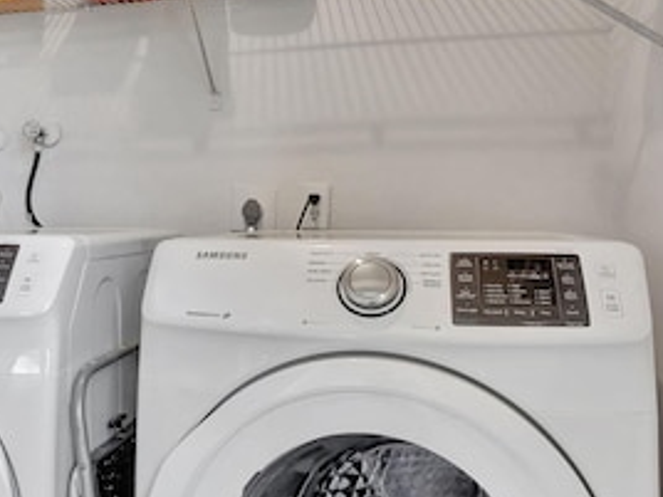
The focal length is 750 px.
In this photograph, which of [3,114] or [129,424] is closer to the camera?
[129,424]

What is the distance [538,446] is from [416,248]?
1.01 feet

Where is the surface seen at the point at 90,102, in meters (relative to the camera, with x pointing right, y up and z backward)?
(-0.68, 0.41, -2.01)

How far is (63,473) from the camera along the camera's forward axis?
114 cm

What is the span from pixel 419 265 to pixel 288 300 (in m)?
0.19

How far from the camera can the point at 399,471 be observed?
123 centimetres

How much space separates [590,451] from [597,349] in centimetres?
13

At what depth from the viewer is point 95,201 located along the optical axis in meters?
2.01

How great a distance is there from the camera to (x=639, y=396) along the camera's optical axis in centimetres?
105

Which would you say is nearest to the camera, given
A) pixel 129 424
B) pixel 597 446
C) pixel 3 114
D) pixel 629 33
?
pixel 597 446

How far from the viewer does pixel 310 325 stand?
42.6 inches

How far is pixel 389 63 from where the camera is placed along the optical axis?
1.93 m

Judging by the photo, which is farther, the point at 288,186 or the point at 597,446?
the point at 288,186

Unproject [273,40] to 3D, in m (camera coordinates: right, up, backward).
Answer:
(-0.16, 0.55, -1.96)

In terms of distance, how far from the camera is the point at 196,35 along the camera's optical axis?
1.97 metres

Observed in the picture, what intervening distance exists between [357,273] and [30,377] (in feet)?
1.72

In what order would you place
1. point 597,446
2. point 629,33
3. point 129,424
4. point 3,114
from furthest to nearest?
point 3,114 > point 629,33 > point 129,424 > point 597,446

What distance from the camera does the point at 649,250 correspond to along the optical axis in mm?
1592

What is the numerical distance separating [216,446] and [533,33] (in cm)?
131

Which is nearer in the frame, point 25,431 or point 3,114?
point 25,431

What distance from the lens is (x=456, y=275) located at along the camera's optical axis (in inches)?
43.5

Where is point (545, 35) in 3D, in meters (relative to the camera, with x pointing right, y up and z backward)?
(0.50, 0.51, -1.89)

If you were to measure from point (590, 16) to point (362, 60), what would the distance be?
535mm
